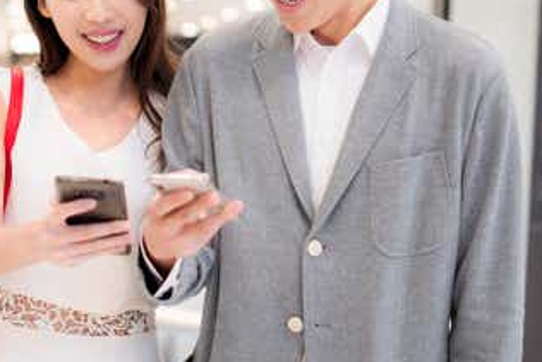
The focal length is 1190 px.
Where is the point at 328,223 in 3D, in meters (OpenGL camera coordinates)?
(0.08, -0.06, -1.63)

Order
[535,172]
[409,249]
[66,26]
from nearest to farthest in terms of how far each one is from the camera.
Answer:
[409,249] → [66,26] → [535,172]

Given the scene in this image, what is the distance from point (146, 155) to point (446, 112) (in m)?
0.55

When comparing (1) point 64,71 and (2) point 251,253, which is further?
(1) point 64,71

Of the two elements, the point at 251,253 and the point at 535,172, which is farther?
the point at 535,172

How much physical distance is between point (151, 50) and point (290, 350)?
2.13ft

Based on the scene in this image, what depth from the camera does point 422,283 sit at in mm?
1641

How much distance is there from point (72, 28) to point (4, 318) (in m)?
0.50

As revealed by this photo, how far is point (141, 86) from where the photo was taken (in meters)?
2.05

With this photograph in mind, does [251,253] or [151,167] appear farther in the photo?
[151,167]

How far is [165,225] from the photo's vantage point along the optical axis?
5.04ft

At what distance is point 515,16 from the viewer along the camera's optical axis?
286 inches

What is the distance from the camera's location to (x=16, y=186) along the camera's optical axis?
194 centimetres

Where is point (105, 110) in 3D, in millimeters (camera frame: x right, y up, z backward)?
(-283, 120, -2025)

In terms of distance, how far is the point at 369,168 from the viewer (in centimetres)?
163

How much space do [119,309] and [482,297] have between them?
0.61m

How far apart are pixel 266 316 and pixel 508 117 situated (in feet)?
1.40

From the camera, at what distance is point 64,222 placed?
5.43 ft

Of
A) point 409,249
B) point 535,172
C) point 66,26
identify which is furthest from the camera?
point 535,172

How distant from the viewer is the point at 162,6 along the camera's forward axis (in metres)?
2.02

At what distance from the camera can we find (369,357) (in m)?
1.61

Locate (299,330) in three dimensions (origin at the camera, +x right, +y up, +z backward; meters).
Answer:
(0.04, -0.20, -1.64)

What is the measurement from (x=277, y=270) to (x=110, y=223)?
243 millimetres
